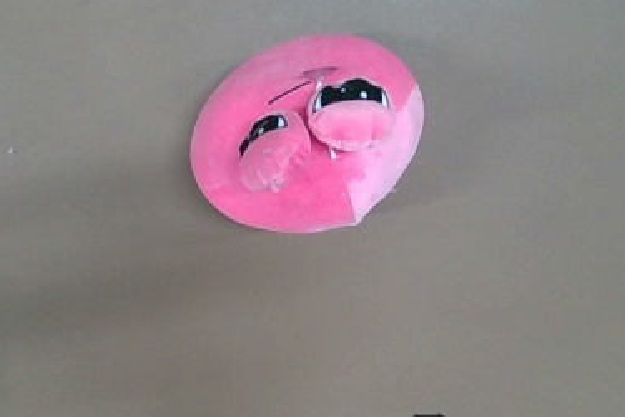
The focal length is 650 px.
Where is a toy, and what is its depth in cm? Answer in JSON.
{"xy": [305, 135], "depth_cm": 41.1}
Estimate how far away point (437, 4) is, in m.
0.562
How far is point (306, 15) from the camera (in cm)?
56.7
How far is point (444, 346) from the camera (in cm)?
63.0
